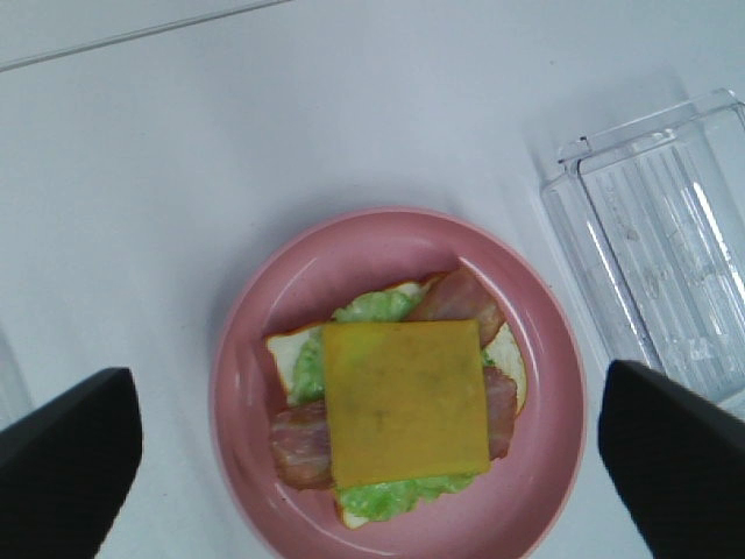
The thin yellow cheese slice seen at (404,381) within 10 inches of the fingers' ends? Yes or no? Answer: yes
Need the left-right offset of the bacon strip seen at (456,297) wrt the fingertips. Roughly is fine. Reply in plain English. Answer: To line the gripper up with the bacon strip seen at (456,297), it needs to move 2 inches right.
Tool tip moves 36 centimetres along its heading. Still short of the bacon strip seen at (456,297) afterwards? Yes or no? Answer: no
